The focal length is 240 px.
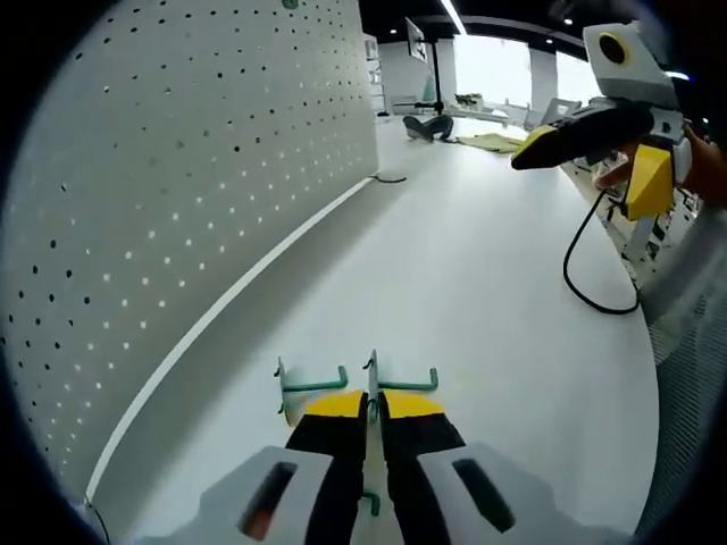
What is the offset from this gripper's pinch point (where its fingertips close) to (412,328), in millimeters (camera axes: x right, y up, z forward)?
(34, 15, 43)

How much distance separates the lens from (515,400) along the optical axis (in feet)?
0.38

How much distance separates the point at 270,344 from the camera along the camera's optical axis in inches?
6.61

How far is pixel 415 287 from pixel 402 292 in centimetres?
1.1

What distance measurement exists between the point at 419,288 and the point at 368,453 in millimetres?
131

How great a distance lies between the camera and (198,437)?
108mm

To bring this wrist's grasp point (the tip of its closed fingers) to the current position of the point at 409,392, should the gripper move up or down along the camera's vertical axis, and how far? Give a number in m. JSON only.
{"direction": "down", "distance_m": 0.018}

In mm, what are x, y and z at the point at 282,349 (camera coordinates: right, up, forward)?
(-64, -52, 164)

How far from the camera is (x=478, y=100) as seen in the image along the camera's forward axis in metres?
2.60

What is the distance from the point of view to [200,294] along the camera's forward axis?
17.7 centimetres

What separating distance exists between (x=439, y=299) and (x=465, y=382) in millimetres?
72

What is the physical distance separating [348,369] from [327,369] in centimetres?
1.4

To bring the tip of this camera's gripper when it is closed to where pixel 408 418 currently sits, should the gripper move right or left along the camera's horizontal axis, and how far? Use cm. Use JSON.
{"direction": "right", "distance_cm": 1.7}

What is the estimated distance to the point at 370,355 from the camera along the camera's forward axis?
155 mm

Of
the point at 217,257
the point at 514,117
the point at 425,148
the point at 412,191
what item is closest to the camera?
the point at 217,257

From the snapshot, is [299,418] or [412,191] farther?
[412,191]

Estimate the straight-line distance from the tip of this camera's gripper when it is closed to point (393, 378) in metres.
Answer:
0.03

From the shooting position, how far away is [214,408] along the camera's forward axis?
0.416 feet

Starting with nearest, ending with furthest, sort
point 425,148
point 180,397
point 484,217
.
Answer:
point 180,397 → point 484,217 → point 425,148

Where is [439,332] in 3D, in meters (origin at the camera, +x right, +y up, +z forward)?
(0.049, -0.038, 0.162)

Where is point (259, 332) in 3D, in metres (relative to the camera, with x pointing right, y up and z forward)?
(-0.089, -0.044, 0.178)

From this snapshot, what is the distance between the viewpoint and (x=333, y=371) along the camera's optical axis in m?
0.15

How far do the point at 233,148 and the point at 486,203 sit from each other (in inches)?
12.46

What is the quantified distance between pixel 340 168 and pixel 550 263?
29.3 cm

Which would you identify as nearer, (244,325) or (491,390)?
(491,390)

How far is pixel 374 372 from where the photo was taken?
0.14m
